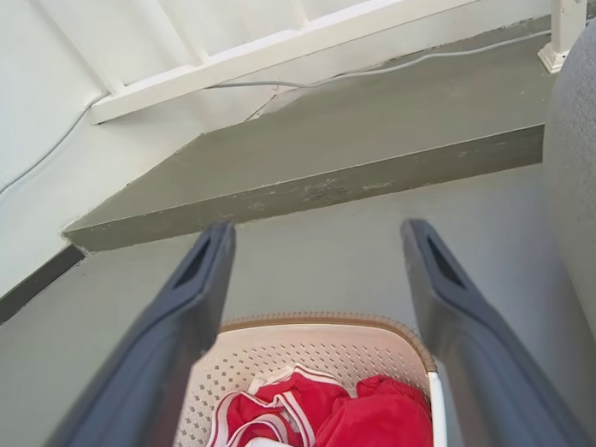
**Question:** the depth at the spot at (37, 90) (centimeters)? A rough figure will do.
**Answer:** about 74 centimeters

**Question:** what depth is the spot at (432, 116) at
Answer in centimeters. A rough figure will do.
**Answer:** about 67 centimeters

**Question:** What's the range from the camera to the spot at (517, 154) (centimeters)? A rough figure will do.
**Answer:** about 61 centimeters

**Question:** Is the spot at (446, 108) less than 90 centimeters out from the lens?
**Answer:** yep

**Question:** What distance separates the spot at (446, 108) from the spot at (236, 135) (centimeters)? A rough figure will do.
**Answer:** about 43 centimeters

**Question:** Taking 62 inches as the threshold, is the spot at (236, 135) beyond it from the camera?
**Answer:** nope

